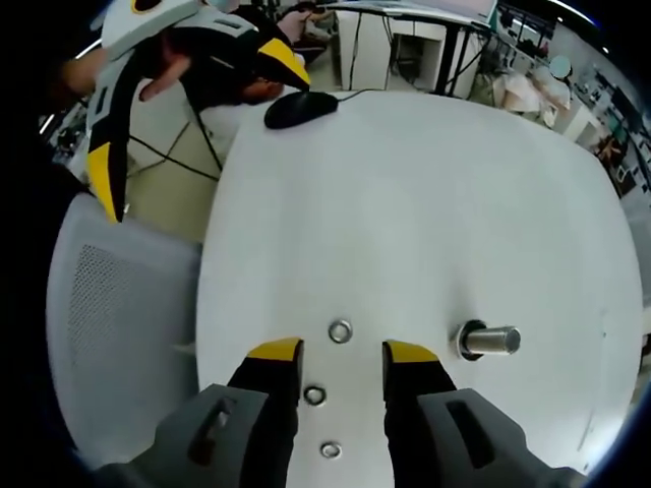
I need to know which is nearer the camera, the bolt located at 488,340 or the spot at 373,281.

bolt located at 488,340

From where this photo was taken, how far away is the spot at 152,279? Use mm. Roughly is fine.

158

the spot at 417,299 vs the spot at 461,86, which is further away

spot at 461,86

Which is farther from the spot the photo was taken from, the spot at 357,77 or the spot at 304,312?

spot at 357,77

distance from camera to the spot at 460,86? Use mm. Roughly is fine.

1201

